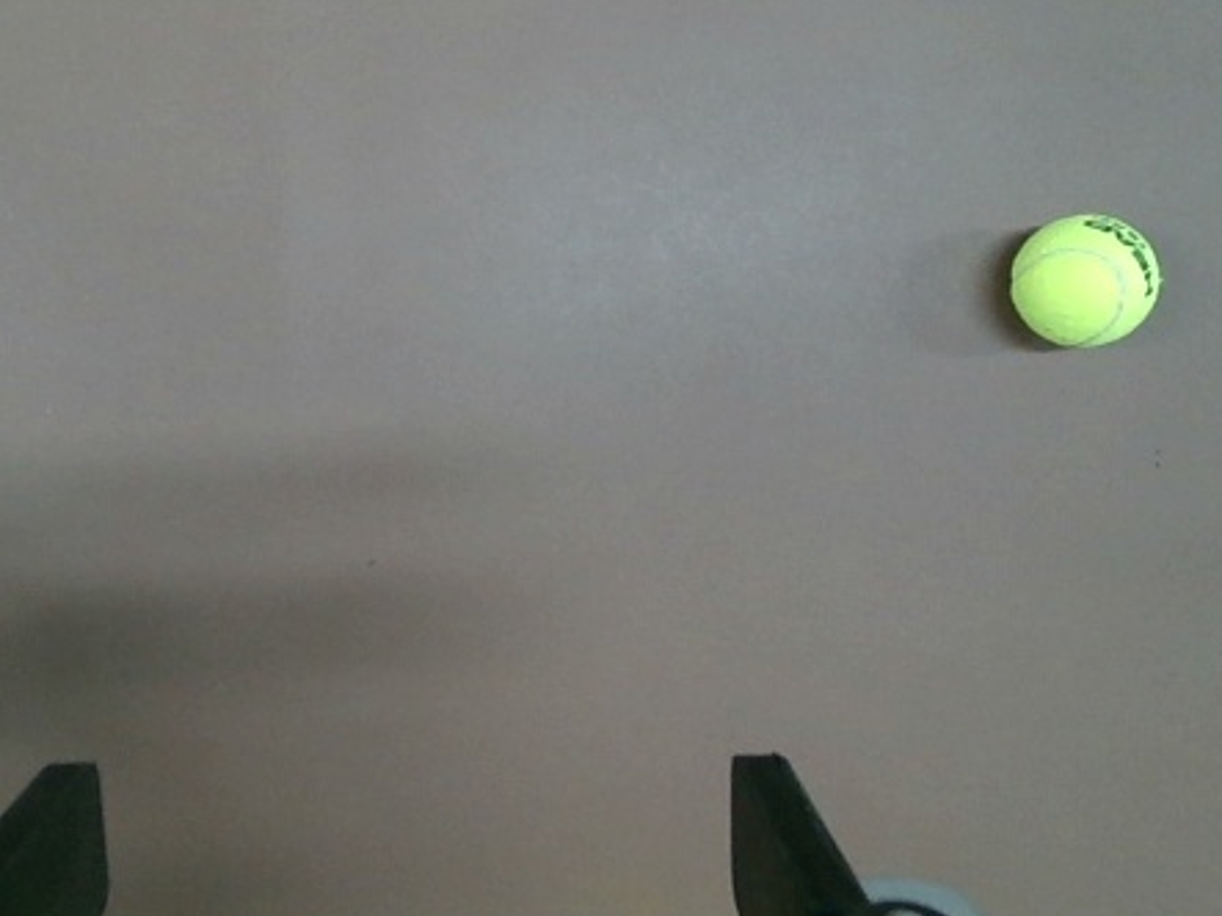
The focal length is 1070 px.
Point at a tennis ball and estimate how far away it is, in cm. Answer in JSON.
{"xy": [1085, 277], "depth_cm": 51.5}
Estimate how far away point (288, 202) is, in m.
0.572
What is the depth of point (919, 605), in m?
0.583
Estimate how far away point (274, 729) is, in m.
0.593
